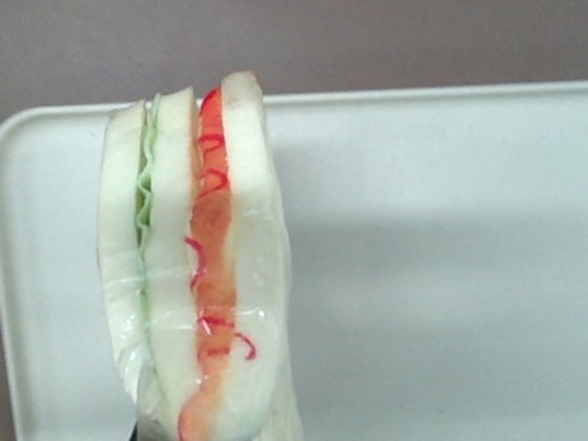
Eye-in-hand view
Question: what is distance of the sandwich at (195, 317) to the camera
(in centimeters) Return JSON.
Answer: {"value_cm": 12.9}

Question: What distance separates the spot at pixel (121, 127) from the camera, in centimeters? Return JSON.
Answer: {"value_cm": 15.1}

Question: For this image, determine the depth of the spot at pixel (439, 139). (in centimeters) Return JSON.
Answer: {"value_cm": 30.6}

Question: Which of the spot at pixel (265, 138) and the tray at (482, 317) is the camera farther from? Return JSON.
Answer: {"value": "tray at (482, 317)"}

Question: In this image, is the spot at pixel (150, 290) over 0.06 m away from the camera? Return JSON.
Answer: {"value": true}

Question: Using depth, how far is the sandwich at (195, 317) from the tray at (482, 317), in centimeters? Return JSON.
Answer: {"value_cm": 23.1}

